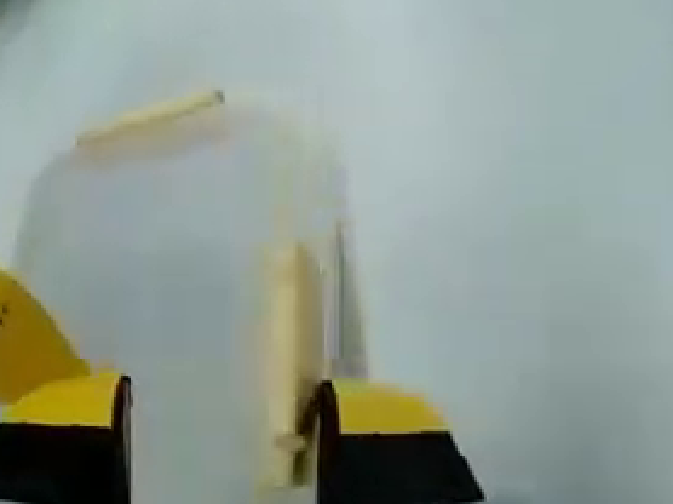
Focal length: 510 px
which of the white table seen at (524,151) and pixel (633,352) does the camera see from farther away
The white table seen at (524,151)
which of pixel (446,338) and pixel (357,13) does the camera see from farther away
Pixel (357,13)
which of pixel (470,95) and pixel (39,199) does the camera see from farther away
Pixel (39,199)
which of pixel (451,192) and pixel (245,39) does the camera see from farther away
Pixel (245,39)
